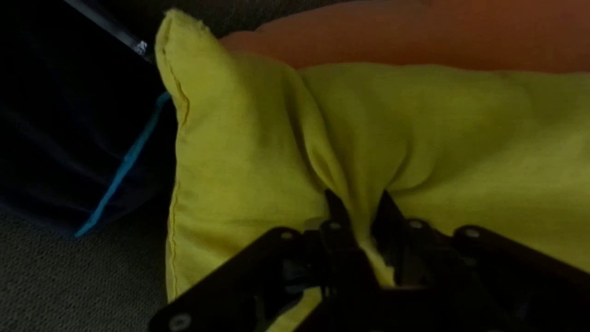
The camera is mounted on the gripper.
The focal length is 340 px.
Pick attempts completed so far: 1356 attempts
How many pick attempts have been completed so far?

1356 attempts

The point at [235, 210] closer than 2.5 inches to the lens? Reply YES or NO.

NO

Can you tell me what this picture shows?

A black gripper is pinching the fabric of a yellow pillow, with something orange behind it and a dark item with a blue stripe off to the left.

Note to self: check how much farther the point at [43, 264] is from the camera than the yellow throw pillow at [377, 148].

4.3 inches

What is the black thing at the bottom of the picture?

It is the gripper, with its two fingers closing on some cloth.

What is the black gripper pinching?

The yellow pillow's fabric

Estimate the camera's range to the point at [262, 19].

12.1 inches

